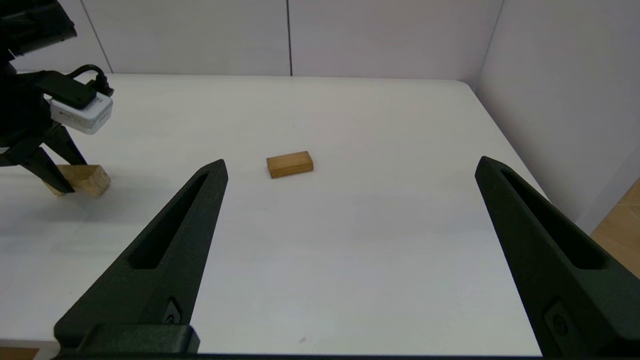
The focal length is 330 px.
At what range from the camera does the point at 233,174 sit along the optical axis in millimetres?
457

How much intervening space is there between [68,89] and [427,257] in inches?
16.39

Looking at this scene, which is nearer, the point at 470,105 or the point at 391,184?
the point at 391,184

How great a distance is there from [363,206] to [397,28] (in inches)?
15.66

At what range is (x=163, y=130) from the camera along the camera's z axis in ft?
1.774

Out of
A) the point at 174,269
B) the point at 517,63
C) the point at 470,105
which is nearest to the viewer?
the point at 174,269

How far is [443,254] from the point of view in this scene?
0.356 m

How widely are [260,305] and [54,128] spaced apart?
0.953 feet

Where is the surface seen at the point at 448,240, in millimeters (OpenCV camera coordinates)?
(184, 58, 370)

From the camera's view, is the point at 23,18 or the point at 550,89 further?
the point at 550,89

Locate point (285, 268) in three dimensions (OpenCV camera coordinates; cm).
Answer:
(-0.5, 8.1, 34.2)

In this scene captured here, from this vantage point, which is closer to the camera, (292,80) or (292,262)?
(292,262)

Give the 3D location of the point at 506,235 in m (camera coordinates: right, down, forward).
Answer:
(0.069, 0.014, 0.099)

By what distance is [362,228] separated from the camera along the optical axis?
1.257ft

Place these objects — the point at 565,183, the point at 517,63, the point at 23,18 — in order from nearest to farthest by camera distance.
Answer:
the point at 23,18 < the point at 565,183 < the point at 517,63

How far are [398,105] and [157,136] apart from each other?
43.6 cm

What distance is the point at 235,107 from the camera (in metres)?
0.595

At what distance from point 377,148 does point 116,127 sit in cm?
44.4

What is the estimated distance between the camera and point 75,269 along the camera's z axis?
1.098 ft

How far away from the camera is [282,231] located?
37.9 centimetres

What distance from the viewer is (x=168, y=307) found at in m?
0.076

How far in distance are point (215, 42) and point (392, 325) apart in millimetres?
604

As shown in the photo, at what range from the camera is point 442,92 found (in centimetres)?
64.5
